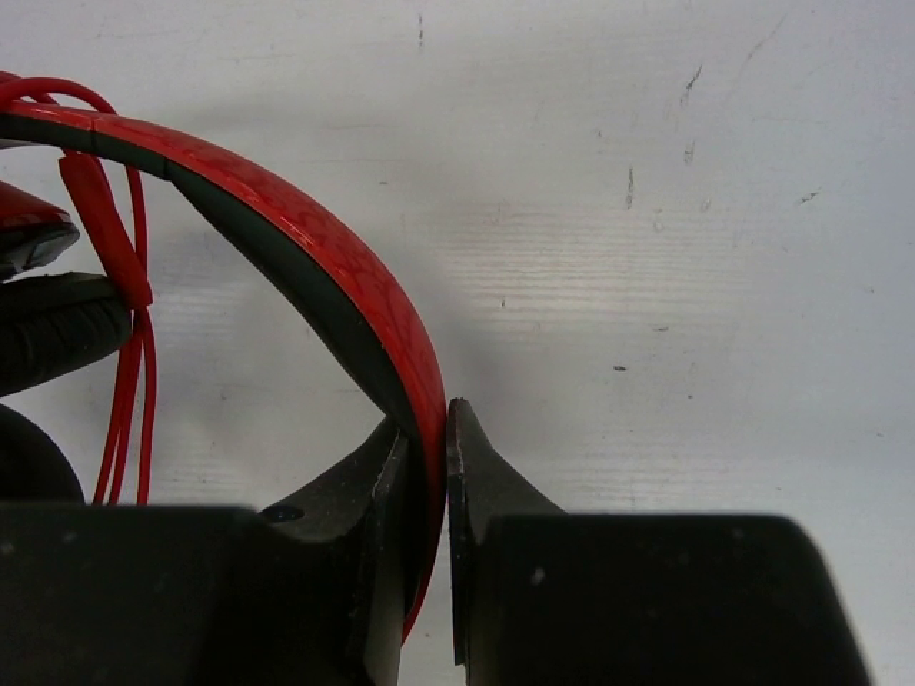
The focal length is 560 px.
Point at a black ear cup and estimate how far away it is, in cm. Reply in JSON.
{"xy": [50, 329], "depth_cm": 13.6}
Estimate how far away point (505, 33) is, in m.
0.217
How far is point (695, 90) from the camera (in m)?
0.207
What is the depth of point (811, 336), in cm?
20.4
